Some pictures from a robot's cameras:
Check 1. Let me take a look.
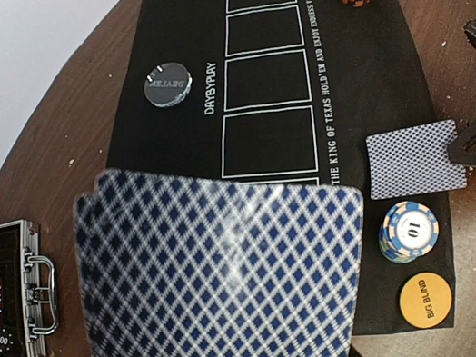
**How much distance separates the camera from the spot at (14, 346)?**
about 0.316 meters

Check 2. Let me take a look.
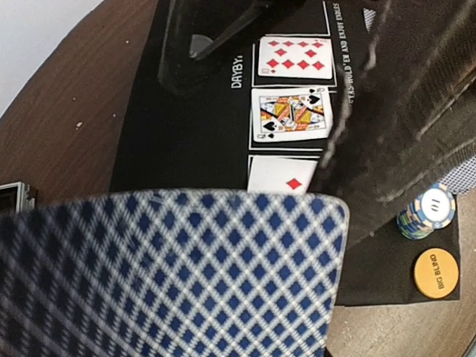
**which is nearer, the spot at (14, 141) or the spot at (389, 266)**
the spot at (389, 266)

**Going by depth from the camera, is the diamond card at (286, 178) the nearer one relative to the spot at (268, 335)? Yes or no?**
no

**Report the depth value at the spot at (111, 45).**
about 0.393 meters

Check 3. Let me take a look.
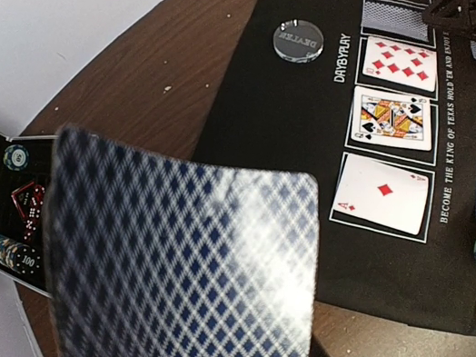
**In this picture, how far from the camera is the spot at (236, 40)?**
about 0.368 meters

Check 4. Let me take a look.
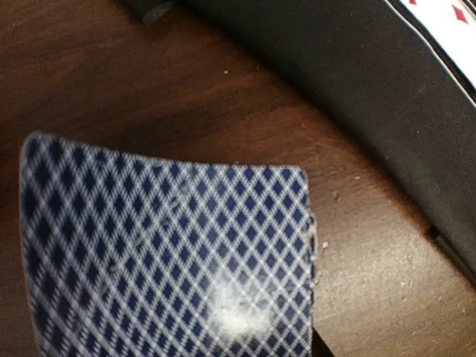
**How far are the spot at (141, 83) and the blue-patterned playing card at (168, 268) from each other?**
about 0.090 meters

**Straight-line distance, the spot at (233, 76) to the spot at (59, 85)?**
about 0.077 meters

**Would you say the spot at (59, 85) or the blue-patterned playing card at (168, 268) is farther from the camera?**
the spot at (59, 85)

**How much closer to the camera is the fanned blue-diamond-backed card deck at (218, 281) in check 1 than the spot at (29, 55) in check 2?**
0.338 meters

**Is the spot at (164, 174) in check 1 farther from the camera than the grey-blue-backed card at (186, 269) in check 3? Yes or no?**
yes

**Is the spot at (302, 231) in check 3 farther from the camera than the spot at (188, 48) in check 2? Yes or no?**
no

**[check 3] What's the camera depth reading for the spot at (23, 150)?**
about 0.391 meters

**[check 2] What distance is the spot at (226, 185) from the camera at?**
about 0.302 meters

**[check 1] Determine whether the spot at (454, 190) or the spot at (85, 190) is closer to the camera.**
the spot at (454, 190)

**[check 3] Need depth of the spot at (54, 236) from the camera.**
about 0.041 meters

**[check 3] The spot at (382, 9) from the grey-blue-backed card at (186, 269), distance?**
about 0.407 meters

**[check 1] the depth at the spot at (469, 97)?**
about 0.258 meters

